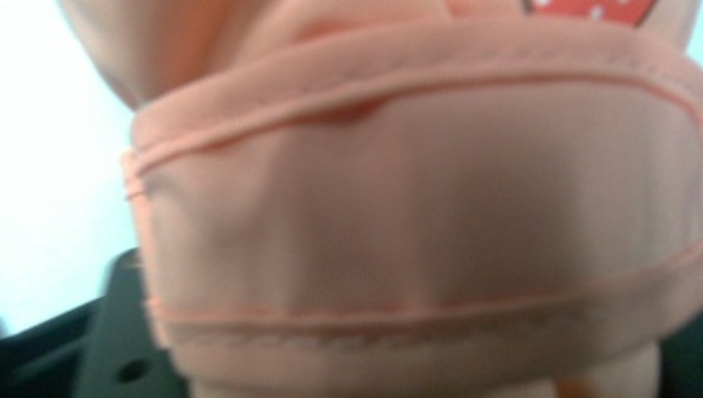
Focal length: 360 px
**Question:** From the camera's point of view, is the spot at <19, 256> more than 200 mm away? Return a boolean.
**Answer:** false

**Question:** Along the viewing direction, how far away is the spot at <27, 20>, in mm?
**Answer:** 125 mm

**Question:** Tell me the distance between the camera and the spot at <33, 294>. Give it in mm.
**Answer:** 107 mm

